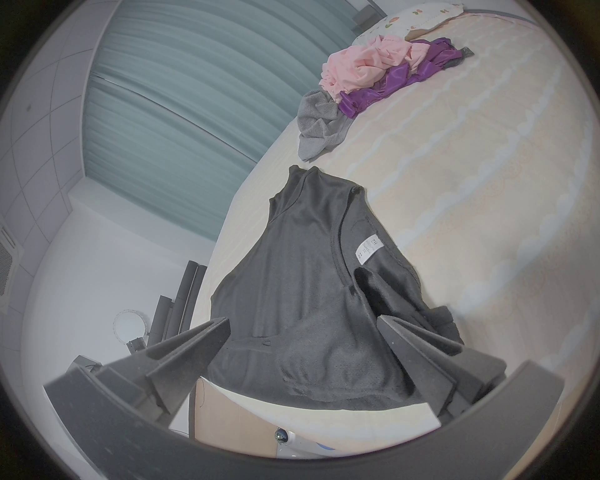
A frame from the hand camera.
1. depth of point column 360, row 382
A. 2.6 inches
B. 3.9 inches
B
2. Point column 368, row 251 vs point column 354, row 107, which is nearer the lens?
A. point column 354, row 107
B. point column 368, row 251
B
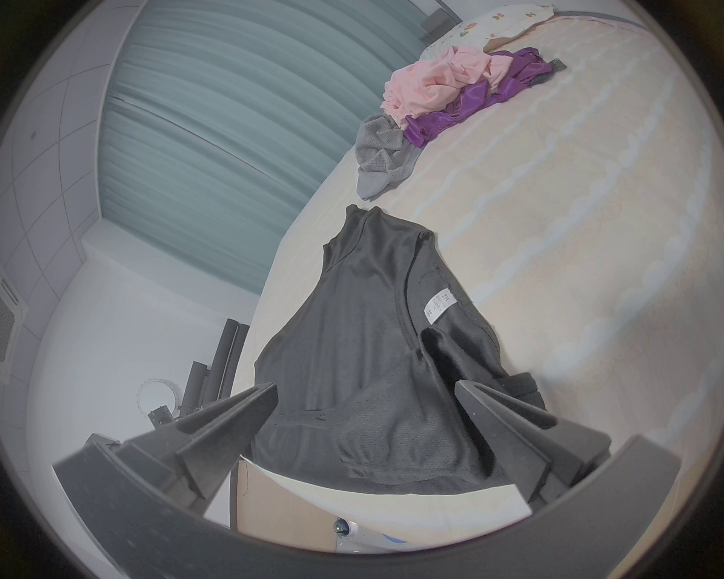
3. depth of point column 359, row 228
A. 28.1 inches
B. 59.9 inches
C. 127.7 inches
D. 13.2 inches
D
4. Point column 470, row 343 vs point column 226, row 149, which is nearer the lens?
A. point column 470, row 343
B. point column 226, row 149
A
